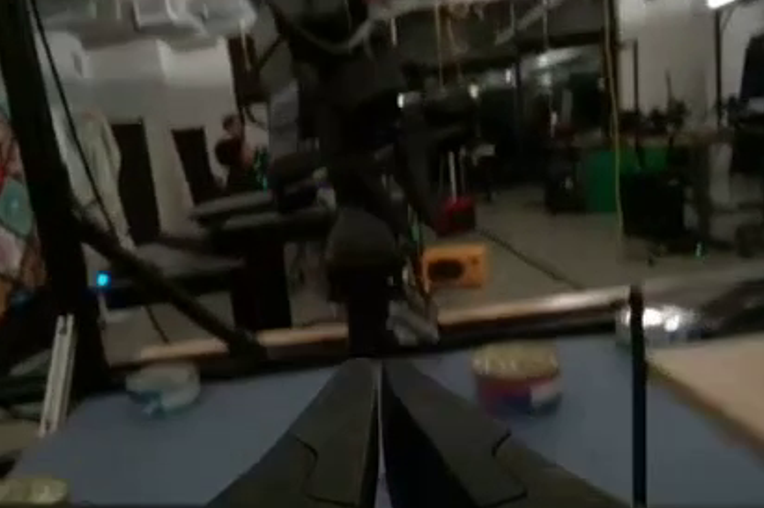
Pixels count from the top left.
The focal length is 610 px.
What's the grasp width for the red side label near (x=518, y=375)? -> 3.1 in.
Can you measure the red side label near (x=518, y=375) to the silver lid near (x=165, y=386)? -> 14.8 in.
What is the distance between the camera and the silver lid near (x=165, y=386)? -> 26.7 in.
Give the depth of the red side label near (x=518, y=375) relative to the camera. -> 21.8 in.
